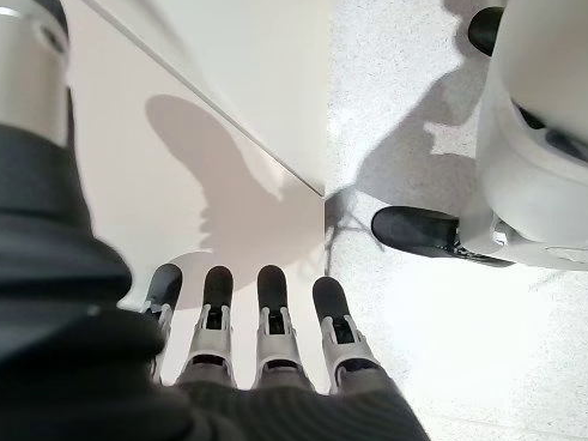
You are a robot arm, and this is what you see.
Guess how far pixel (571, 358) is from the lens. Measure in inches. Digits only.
23
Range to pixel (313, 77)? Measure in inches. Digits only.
19
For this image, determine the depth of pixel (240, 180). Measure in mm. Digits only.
261
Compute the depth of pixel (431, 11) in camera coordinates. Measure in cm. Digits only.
65
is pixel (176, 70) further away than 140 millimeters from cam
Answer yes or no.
Yes.
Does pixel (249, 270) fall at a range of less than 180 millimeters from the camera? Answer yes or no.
No.
